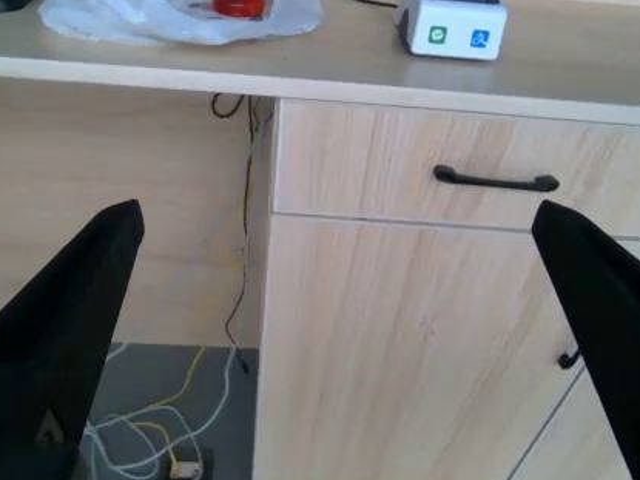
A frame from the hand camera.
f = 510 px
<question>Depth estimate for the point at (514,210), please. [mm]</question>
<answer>567</answer>
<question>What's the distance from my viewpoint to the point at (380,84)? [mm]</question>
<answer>476</answer>
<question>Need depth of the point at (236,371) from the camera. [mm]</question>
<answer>1315</answer>
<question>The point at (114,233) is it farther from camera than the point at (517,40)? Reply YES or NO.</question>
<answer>NO</answer>
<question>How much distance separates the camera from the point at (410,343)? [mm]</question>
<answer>694</answer>
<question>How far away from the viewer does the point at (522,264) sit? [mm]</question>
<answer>615</answer>
